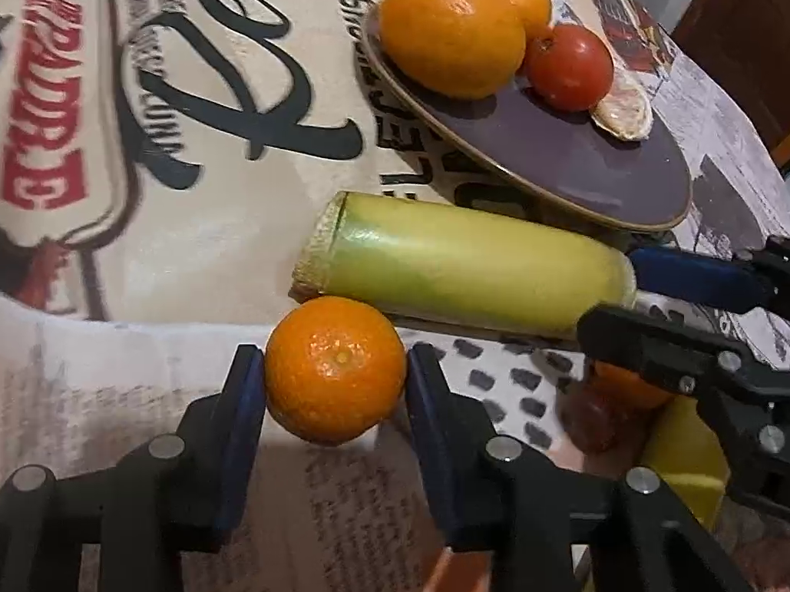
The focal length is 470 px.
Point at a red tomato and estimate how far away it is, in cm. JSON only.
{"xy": [570, 65], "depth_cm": 21.1}
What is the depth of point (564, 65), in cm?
21.2
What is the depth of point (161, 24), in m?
0.198
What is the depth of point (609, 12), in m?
0.337
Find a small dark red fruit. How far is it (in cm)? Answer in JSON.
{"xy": [591, 424], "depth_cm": 13.0}
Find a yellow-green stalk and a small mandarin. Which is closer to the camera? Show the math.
Yellow-green stalk: pixel (461, 265), depth ~ 13.7 cm
Small mandarin: pixel (335, 370), depth ~ 10.6 cm
Compare the depths: 10.6 < 13.7
Closer: small mandarin
